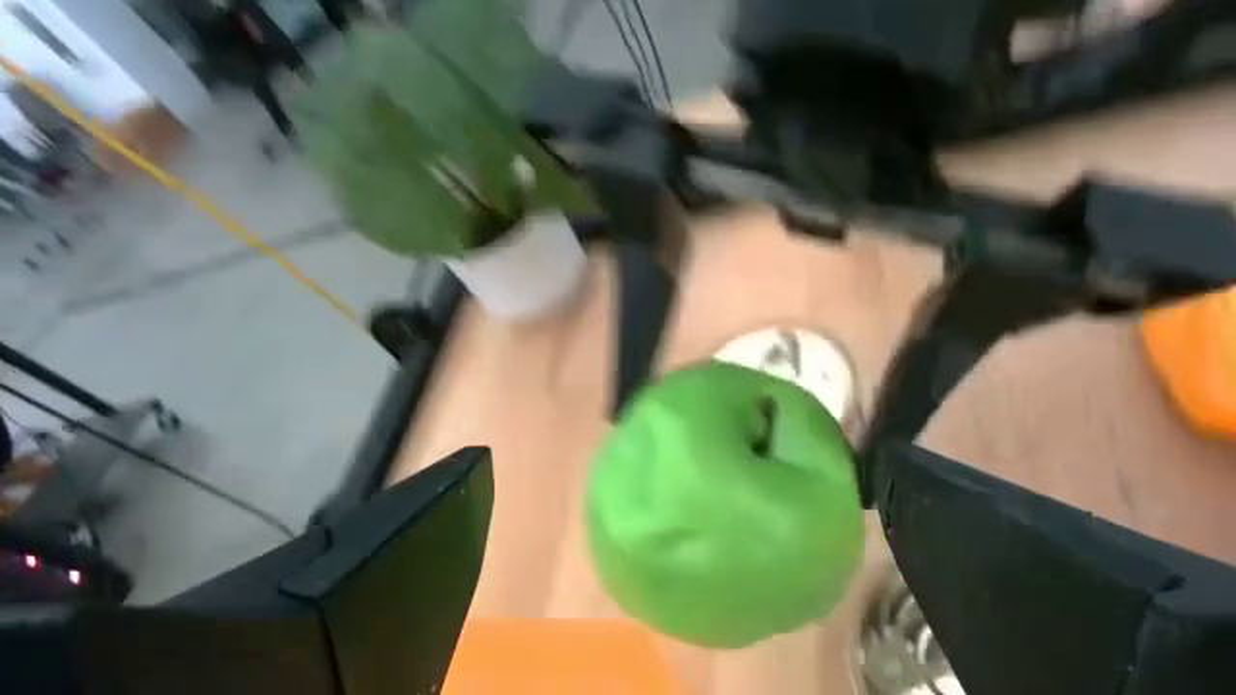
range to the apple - 14 cm
